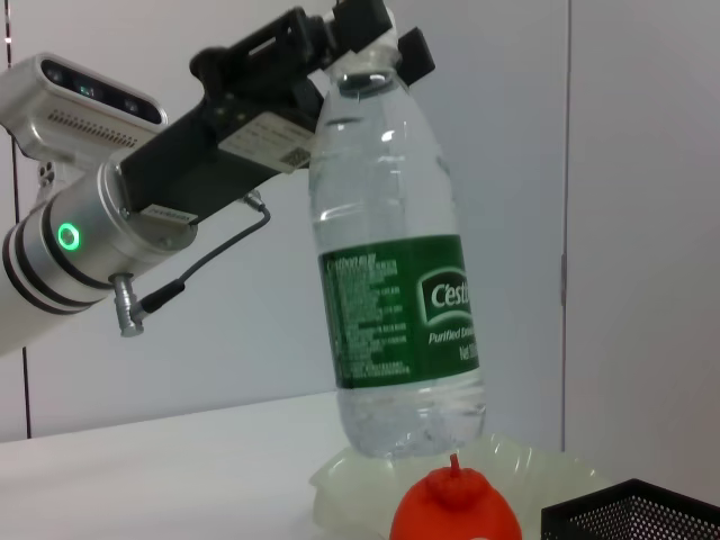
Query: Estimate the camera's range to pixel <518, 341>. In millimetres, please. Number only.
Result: 686
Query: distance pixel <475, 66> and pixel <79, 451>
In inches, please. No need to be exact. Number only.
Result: 23
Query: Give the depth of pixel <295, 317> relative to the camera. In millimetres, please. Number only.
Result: 939
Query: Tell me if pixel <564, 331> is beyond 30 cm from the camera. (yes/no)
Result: yes
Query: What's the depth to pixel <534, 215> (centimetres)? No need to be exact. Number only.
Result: 66
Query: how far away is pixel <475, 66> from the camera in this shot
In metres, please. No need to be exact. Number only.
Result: 0.72
